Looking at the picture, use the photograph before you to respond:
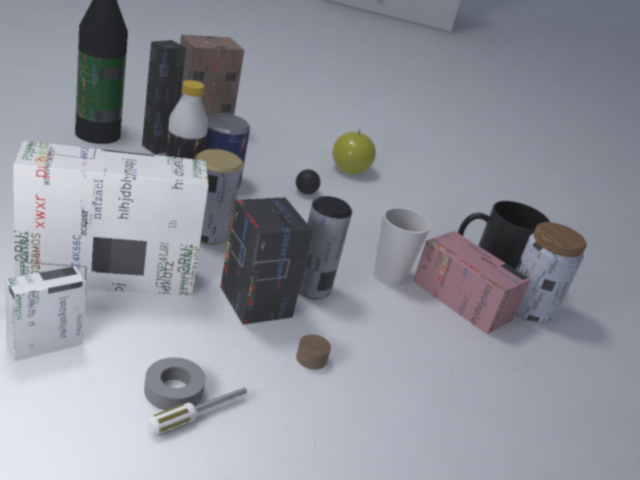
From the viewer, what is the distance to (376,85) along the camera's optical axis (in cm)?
181.0

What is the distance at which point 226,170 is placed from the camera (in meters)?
0.967

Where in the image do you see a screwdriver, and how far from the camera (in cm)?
(186, 413), 72.1 cm

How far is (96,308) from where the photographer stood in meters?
0.856

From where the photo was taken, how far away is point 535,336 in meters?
1.000

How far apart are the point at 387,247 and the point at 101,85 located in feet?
1.786

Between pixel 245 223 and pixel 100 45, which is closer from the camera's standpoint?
pixel 245 223

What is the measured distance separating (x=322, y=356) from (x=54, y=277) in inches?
12.12

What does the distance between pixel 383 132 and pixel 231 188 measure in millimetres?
634

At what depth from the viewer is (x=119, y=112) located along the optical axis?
121.8 cm

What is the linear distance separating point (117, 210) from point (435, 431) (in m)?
0.439

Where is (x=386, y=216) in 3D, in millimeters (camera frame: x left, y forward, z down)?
(-94, 1020, -33)

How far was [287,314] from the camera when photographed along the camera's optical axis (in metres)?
0.912

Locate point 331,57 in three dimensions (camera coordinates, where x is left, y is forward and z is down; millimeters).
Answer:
(-31, 1936, -491)

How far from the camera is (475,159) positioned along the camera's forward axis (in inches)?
59.87

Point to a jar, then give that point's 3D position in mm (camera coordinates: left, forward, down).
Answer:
[549,270], at (-312, 979, 41)

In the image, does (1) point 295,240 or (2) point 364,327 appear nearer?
(1) point 295,240

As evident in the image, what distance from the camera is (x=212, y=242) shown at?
1.021 metres

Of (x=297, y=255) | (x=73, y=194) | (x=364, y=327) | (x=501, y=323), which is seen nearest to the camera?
(x=73, y=194)
